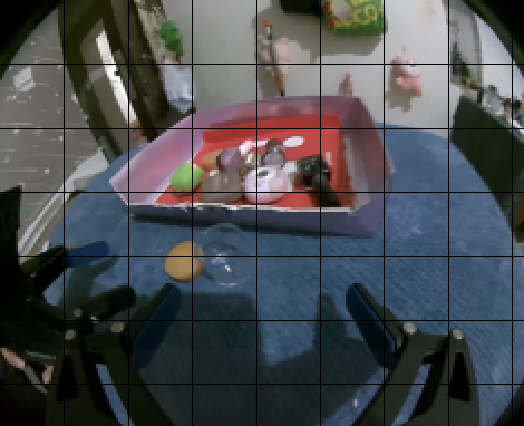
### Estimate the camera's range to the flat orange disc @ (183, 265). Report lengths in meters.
0.160 meters

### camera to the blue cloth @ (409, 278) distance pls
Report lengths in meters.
0.123 meters

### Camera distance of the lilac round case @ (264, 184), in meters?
0.196 meters

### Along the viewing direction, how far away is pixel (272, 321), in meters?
0.130 meters

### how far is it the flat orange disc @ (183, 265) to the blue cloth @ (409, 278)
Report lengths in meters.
0.186 meters

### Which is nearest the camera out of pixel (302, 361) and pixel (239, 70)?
Pixel (302, 361)

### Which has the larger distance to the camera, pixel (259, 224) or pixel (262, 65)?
Pixel (262, 65)

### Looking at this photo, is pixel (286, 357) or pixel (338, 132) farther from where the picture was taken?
Pixel (338, 132)

